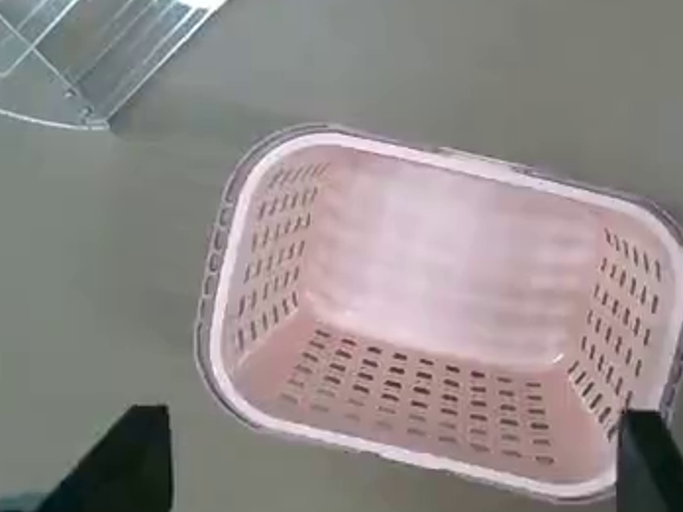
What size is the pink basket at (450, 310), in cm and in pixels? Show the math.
True span ≈ 29.6 cm
Edges: (211, 256), (681, 367)
Apparent span = sqrt((681 - 211)^2 + (367 - 256)^2) = 483 px
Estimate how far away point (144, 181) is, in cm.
64.4
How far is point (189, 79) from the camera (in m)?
0.635
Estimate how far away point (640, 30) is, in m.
0.623
